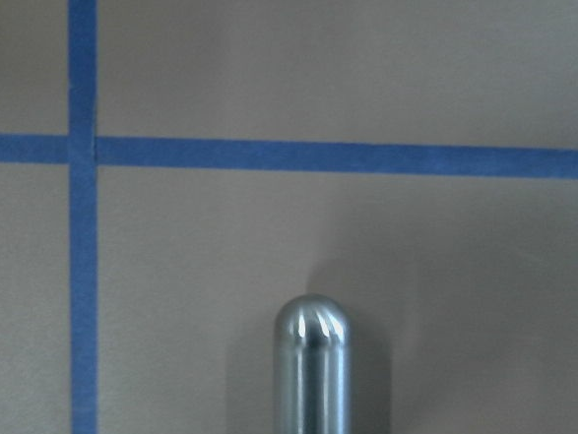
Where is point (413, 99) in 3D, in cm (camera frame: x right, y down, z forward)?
(4.1, -3.9, 15.2)

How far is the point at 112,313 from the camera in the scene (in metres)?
0.160

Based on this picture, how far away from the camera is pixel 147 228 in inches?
6.19

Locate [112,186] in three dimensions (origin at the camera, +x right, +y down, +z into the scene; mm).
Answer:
(-60, -10, 156)

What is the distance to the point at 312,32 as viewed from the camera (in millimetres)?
150

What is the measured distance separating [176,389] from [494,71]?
153mm

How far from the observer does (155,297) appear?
0.159 m

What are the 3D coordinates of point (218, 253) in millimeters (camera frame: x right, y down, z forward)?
(-24, 13, 158)

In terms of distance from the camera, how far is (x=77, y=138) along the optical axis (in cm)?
15.5

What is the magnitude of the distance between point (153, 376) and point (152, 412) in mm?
14

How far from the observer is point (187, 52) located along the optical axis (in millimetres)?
151

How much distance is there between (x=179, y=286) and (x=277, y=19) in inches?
3.77

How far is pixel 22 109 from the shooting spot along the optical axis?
154 mm

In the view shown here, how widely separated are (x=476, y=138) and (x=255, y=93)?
74mm

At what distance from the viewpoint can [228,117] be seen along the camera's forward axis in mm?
153

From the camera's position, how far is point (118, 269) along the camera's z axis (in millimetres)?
159

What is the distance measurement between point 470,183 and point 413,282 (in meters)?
0.038

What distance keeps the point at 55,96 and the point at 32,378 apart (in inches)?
3.96
